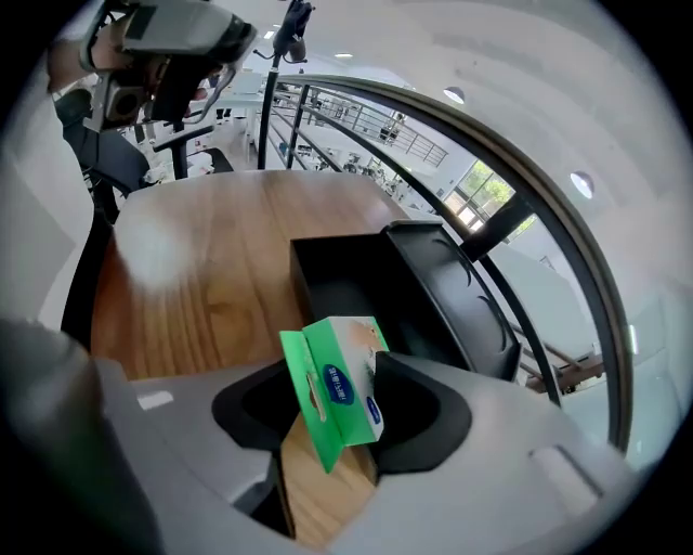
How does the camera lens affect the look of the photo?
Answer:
The wide fisheye-style lens makes straight edges look curved and leaves the corners dark.
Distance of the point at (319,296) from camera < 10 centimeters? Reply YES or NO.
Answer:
NO
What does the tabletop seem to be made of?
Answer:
The tabletop seems to be made of wood.
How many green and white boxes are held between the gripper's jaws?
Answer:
Just one.
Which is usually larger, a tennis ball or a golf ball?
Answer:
A tennis ball.
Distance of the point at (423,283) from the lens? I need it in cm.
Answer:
Approximately 17 centimeters
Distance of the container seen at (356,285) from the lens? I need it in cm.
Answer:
Approximately 21 centimeters
